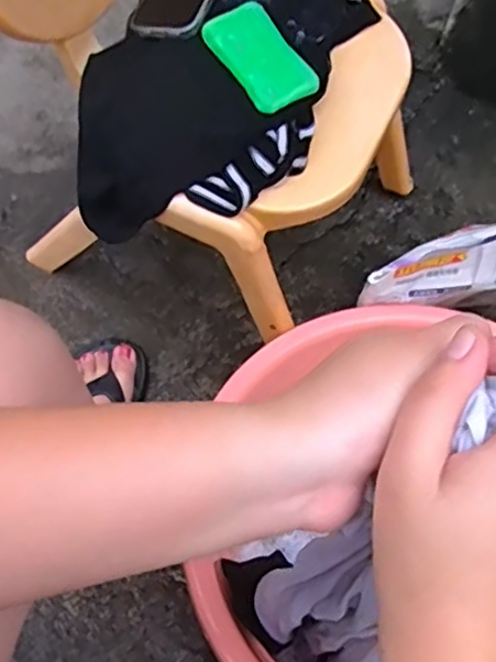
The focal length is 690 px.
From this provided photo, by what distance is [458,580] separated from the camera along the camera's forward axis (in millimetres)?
219

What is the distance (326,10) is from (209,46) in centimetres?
12.1

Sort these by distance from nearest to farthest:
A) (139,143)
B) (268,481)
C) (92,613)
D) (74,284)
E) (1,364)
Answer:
(268,481)
(1,364)
(139,143)
(92,613)
(74,284)

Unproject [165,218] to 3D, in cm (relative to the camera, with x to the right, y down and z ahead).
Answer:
(-7.5, -10.1, 62.7)

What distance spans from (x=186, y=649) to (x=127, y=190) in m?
0.458

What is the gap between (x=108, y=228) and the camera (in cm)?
63.8

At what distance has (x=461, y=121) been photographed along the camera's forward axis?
99.4 centimetres

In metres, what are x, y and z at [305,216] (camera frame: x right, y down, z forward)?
(0.051, -0.102, 0.625)

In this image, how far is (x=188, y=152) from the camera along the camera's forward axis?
603mm

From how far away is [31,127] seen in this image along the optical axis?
948 mm

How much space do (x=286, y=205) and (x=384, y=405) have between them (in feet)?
1.288

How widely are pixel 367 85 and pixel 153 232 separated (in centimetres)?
36.4

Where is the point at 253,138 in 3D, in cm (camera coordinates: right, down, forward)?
(0.4, -16.3, 59.5)

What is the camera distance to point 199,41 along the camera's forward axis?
0.614m

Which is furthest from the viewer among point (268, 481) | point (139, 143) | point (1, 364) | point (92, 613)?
point (92, 613)

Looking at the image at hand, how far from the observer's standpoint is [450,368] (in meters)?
0.240

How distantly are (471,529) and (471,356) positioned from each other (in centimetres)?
5.9

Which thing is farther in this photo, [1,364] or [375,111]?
[375,111]

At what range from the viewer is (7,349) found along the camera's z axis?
327mm

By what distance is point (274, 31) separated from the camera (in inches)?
23.46

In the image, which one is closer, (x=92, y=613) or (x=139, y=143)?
(x=139, y=143)

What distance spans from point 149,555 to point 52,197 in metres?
0.745

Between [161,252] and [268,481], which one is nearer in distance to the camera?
[268,481]
